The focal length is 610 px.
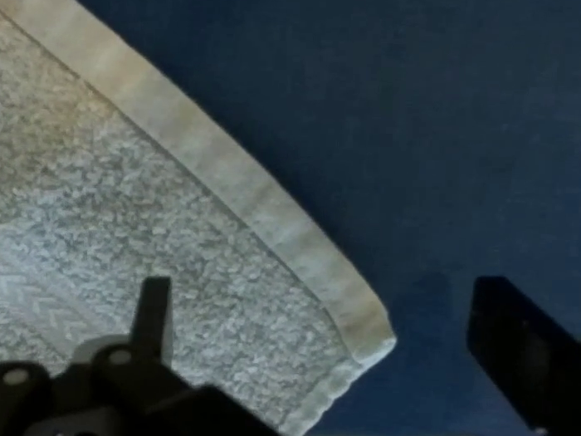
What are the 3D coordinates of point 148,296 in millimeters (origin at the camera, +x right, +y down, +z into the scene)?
(-34, 19, 142)

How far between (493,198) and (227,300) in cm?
8.2

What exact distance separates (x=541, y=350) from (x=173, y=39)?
0.382 ft

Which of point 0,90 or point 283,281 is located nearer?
point 0,90

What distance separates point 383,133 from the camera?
176mm

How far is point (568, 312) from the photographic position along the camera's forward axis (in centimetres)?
19.4

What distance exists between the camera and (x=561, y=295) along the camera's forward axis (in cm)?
19.2

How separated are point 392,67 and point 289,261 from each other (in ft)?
0.200

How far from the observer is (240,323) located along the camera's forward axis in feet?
0.586

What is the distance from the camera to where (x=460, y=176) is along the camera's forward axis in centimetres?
18.1

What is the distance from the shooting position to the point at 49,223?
0.165m

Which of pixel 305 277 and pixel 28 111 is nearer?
pixel 28 111

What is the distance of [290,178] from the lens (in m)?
0.175

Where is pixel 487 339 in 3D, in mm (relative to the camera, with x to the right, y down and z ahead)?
(48, 30, 160)

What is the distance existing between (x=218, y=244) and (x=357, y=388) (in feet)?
0.206

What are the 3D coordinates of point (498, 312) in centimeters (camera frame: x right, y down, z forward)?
(4.9, 2.3, 15.4)

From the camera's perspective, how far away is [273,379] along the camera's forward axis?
0.183m

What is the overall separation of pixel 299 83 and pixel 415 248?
2.32 inches

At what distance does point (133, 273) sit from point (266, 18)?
0.263 feet

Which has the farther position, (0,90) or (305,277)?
(305,277)

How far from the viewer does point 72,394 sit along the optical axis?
0.109 meters
